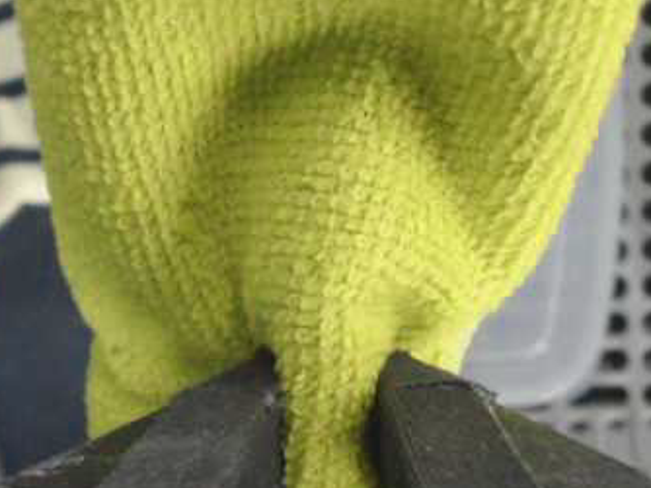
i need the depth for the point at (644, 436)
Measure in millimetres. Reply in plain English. Measured from the camera, the point at (644, 436) is 442 mm away.
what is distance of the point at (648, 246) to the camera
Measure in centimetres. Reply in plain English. In camera coordinates, the point at (648, 246) has a depth of 44.9 cm.
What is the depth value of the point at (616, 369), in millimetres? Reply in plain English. The point at (616, 369) is at a depth of 453 mm.
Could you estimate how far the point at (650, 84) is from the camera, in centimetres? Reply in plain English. The point at (650, 84) appears at a camera distance of 43.9 cm.
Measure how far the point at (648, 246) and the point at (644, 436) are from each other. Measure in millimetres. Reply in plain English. The vector from the point at (648, 246) to the point at (644, 436) has a length of 69 mm.
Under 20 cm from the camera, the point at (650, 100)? Nope.
